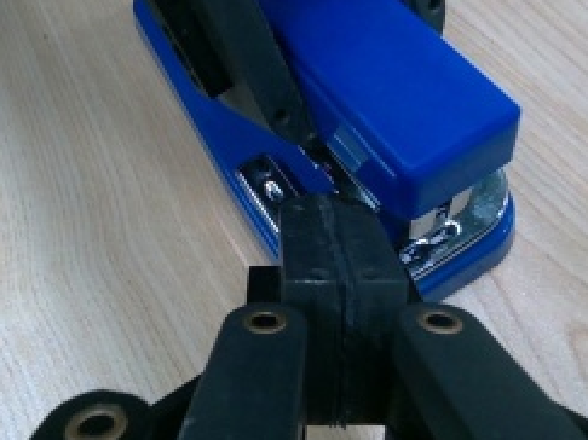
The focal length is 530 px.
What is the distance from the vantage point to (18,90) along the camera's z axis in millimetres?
169

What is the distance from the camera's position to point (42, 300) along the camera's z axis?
13.4 centimetres

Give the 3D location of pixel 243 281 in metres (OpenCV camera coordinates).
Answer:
(-0.013, 0.015, 0.132)

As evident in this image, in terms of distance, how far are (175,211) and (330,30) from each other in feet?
0.233

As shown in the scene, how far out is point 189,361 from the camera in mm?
124

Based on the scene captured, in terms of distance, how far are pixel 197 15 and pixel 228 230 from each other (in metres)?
0.063

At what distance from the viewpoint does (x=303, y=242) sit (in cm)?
7.4

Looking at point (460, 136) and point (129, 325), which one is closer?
point (460, 136)

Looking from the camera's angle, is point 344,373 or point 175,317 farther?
point 175,317

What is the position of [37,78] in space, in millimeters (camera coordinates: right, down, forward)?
(-86, -47, 171)

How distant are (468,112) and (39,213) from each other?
0.391 ft

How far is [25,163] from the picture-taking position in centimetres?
15.5

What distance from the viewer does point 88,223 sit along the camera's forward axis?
14.3 centimetres

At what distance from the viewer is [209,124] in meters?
0.142

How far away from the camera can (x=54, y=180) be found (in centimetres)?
15.1

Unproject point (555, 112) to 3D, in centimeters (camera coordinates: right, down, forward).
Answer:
(7.2, -3.0, 14.7)

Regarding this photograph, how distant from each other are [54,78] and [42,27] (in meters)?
0.027

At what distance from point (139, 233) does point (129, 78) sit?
0.057 m

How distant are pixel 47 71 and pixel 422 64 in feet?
0.448

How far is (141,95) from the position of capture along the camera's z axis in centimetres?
16.3

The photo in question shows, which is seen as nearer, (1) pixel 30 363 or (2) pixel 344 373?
(2) pixel 344 373

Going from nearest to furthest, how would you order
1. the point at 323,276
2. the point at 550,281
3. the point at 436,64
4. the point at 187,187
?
the point at 323,276, the point at 436,64, the point at 550,281, the point at 187,187

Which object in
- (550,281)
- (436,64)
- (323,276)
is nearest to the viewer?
(323,276)
